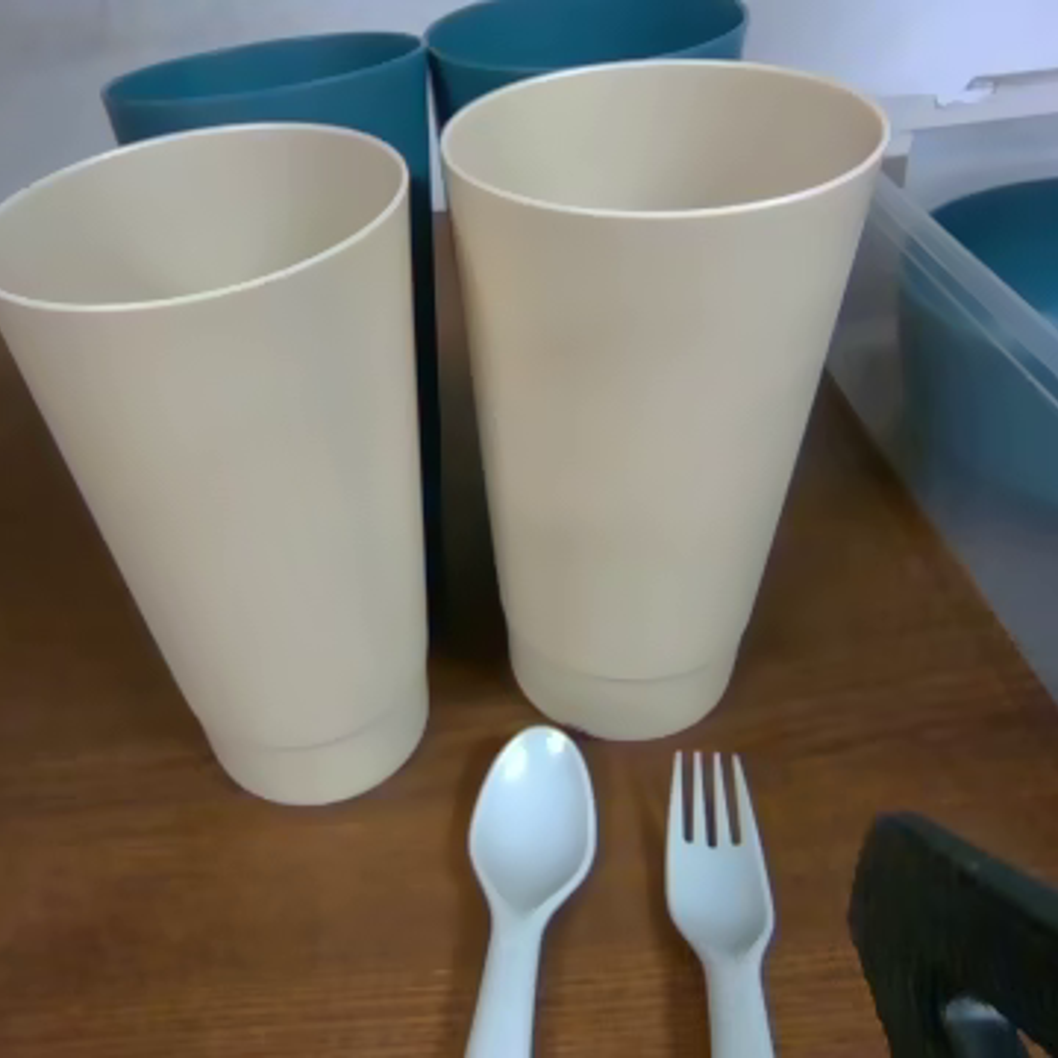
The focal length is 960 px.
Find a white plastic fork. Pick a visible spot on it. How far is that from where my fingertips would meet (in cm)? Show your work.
Where the fingertips would meet: at (400, 868), depth ≈ 9.5 cm
White plastic fork: at (721, 886), depth ≈ 24.1 cm
Forward = object depth − fingertip depth = 24.1 − 9.5 = 14.6 cm
Right of the fingertips ≈ 8.0 cm
Down from the fingertips ≈ 5.6 cm
Total distance = √(forward² + right² + down²) = √(14.6² + 8.0² + 5.6²) = 17.6 cm
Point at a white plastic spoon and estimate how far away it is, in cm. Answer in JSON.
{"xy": [524, 856], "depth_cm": 25.1}
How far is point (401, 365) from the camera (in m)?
0.202
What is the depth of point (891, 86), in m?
0.562
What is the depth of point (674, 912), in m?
0.237
